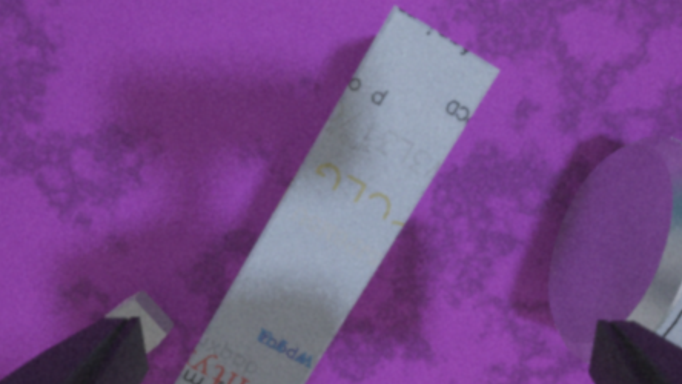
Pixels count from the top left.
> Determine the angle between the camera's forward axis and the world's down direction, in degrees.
11°.
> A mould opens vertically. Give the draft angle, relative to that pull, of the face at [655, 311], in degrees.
44°.
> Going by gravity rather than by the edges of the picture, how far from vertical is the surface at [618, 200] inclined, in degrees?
0°.
